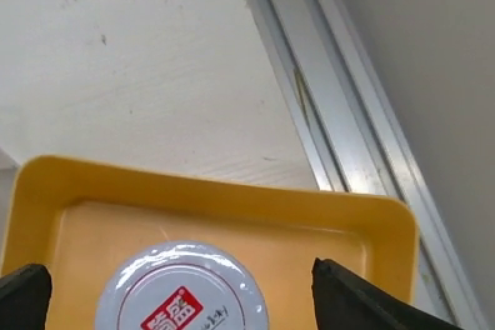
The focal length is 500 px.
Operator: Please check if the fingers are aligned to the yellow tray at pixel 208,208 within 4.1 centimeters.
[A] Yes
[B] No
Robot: [B] No
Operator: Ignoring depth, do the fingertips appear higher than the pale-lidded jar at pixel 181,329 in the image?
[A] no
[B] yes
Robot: [B] yes
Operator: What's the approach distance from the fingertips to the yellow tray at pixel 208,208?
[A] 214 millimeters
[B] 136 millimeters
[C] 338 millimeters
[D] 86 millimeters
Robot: [D] 86 millimeters
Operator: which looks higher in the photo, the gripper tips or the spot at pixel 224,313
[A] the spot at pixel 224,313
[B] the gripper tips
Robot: [B] the gripper tips
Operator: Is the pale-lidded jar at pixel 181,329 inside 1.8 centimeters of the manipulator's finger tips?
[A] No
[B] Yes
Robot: [A] No
